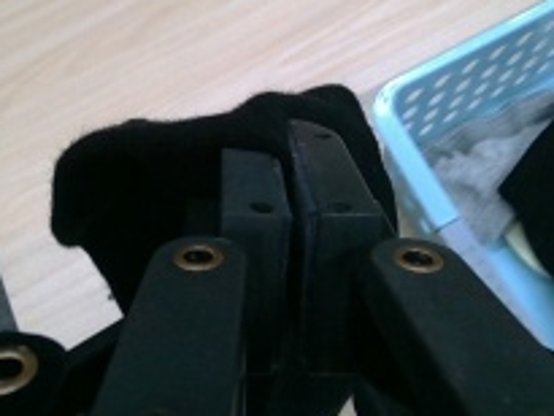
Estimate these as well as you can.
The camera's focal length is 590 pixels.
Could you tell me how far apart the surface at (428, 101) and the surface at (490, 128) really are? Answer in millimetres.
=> Just about 61 millimetres.
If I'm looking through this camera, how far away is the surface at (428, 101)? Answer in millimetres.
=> It's roughly 286 millimetres from the lens.
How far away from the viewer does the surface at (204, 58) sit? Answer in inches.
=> Depth: 14.4 inches.
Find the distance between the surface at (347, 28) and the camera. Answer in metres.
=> It's roughly 0.366 metres from the lens.
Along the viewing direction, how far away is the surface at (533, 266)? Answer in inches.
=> Roughly 11.9 inches.
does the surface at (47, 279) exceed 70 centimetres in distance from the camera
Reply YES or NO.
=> NO.
